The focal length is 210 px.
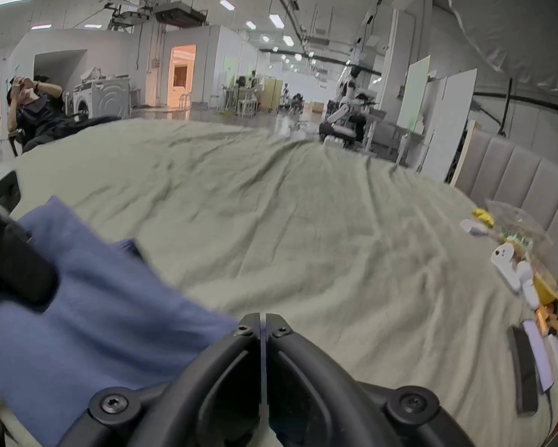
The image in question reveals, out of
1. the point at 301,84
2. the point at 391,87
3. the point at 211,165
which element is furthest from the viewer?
the point at 301,84

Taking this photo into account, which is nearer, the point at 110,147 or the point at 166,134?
the point at 110,147

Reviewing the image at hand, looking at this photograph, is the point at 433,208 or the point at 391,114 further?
the point at 391,114

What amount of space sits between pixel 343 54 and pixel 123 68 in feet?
23.03

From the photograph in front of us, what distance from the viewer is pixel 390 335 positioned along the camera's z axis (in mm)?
182

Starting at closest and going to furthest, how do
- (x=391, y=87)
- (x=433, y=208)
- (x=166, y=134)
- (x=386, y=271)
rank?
1. (x=386, y=271)
2. (x=433, y=208)
3. (x=166, y=134)
4. (x=391, y=87)

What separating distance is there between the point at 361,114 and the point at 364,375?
4153 millimetres

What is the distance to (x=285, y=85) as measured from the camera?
19.125ft

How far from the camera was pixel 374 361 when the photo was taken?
156 mm

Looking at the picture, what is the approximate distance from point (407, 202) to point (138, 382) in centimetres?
61.3

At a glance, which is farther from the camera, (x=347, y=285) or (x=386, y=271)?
(x=386, y=271)

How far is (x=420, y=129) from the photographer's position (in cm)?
282.4

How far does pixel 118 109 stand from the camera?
71.28 inches

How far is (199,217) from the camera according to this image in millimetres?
281

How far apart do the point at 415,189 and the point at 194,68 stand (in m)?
7.31

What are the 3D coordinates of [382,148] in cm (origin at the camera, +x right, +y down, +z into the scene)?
(242.7, -173.6, 445.4)

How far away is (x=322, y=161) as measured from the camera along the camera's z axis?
63.7 centimetres

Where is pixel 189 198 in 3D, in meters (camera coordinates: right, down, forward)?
(-0.140, -0.040, 0.316)

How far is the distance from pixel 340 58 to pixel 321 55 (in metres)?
0.62

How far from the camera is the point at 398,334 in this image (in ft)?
0.60

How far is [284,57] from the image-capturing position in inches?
215.86

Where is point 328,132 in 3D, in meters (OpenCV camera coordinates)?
(0.888, -1.606, 3.536)

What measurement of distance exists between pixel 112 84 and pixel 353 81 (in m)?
3.62
